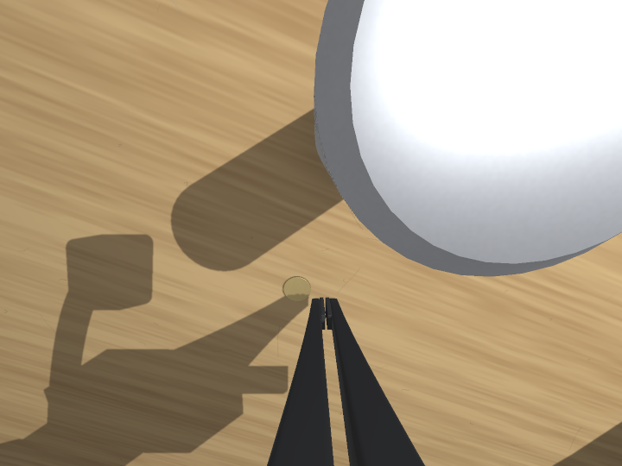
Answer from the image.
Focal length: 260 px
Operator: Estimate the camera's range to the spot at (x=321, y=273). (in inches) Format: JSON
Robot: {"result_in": 7.3}
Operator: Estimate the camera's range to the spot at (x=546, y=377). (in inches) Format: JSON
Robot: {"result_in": 8.2}
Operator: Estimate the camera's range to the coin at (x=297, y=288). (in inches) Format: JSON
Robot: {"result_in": 7.3}
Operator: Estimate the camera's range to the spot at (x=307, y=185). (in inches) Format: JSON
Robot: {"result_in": 6.5}
